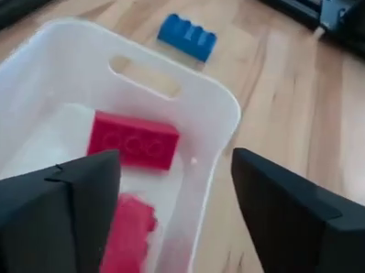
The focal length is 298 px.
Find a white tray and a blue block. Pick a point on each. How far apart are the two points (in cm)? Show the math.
White tray: at (220, 108), depth ≈ 20.6 cm
Blue block: at (188, 38), depth ≈ 34.4 cm
Offset across the image ≈ 8.3 cm
Depth offset = 34.4 - 20.6 = 13.8 cm
Distance = √(offset across the image² + depth offset²) = √(8.3² + 13.8²) = 16.1 cm
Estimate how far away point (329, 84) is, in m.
0.400
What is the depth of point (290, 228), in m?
0.068
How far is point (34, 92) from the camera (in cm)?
21.0
